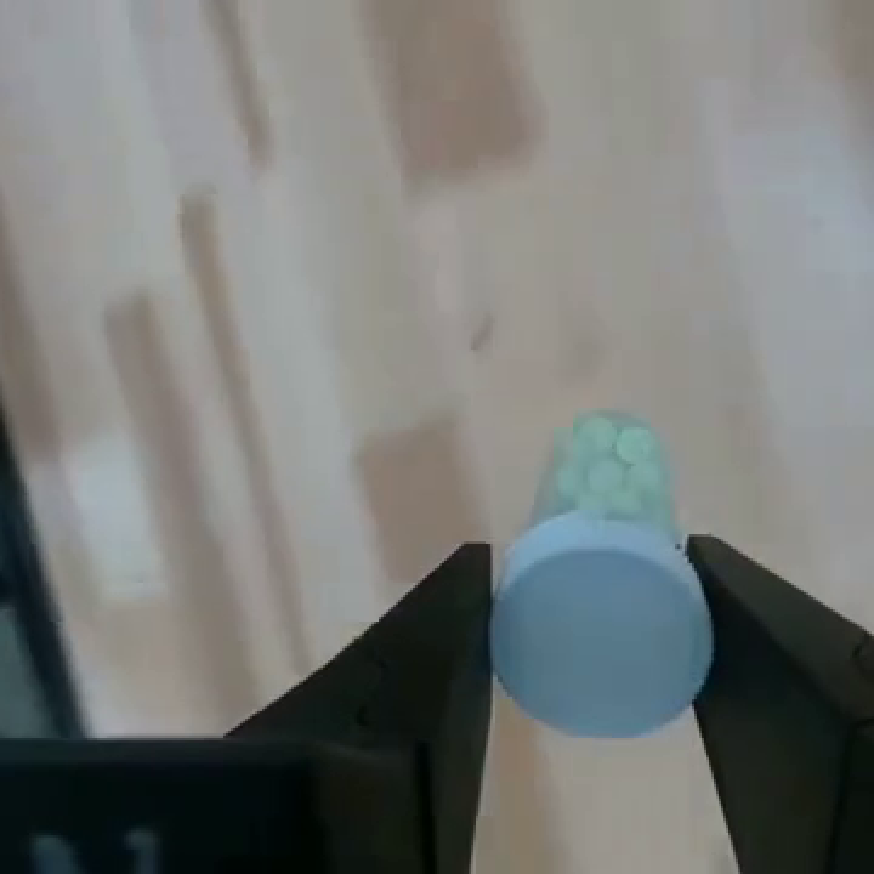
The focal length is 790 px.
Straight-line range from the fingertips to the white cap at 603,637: 2cm.
